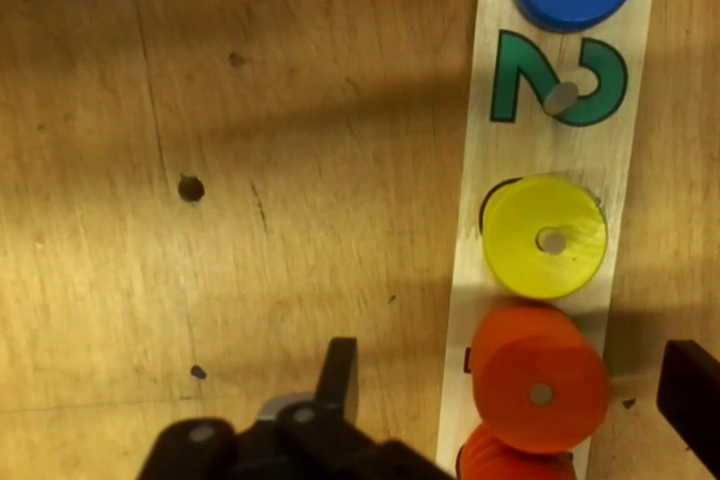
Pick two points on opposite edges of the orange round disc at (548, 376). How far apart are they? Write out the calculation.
Physical size: about 3.7 cm
Opposite edges: (473, 387), (604, 368)
Apparent size = sqrt((604 - 473)^2 + (387 - 368)^2) = 132 px
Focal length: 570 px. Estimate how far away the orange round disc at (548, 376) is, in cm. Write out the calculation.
Distance = focal length * physical size / apparent size = 570 * 3.7 / 132 = 16.0 cm
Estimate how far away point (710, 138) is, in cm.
19.0
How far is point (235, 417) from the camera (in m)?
0.22
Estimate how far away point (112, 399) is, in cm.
22.5
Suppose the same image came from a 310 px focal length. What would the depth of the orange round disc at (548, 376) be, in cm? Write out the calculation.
Distance = focal length * physical size / apparent size = 310 * 3.7 / 132 = 8.7 cm
